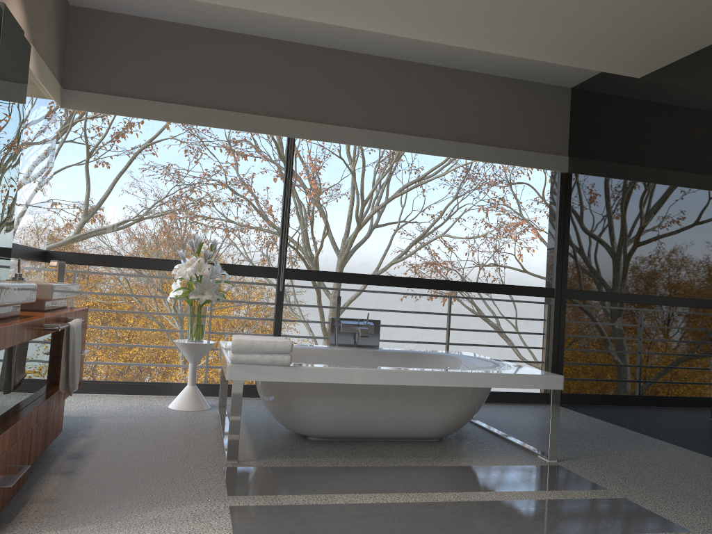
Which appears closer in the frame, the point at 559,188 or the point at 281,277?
the point at 281,277

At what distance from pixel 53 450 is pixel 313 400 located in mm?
1370

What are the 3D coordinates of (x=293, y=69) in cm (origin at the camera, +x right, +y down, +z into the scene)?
(-53, -162, 522)

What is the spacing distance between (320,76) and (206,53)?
96cm

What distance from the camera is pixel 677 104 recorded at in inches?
178

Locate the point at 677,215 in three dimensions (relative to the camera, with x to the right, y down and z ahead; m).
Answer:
(2.32, -0.33, 4.44)

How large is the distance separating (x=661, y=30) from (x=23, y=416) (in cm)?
433

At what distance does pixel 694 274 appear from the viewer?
13.9 ft

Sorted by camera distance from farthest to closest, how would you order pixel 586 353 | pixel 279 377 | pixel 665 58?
1. pixel 586 353
2. pixel 665 58
3. pixel 279 377

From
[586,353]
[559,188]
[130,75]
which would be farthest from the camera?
[559,188]

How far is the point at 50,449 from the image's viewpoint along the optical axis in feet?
10.5

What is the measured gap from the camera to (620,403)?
487 centimetres

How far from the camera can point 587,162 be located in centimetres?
554

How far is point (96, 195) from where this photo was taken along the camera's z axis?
22.5 ft

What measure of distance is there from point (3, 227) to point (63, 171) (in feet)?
12.5

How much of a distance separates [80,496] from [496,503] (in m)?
1.80

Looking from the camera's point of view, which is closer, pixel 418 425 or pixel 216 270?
pixel 418 425

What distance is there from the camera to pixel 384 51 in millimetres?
5311

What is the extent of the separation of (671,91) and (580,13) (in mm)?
1173

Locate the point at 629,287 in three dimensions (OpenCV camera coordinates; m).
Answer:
(2.16, 0.21, 4.88)

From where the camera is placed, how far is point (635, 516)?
2744mm

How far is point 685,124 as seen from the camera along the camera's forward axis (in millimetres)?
4438

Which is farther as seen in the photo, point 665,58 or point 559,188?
point 559,188
